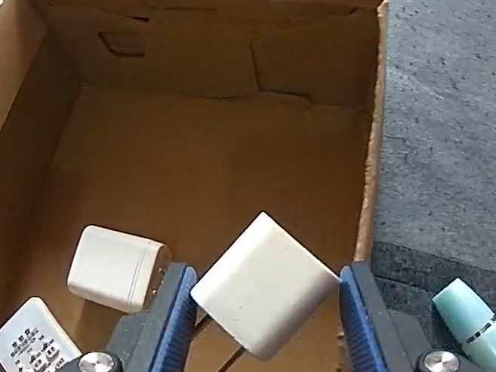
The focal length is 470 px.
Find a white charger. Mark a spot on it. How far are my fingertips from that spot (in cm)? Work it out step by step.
Where the fingertips would meet: at (273, 283), depth ≈ 12.9 cm
White charger: at (267, 284), depth ≈ 11.1 cm
Forward = object depth - fingertip depth = 11.1 - 12.9 = -1.8 cm
Right of the fingertips ≈ -0.2 cm
Down from the fingertips ≈ -0.5 cm
Straight-line distance = sqrt(forward^2 + right^2 + down^2) = sqrt((-1.8)^2 + (-0.2)^2 + (-0.5)^2) = 1.9 cm
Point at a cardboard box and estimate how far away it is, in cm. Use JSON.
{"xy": [166, 103], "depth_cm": 31.3}
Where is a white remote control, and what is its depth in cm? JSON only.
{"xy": [32, 345], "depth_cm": 22.4}
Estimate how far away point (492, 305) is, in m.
0.239
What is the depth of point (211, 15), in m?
0.242
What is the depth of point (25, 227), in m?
0.276
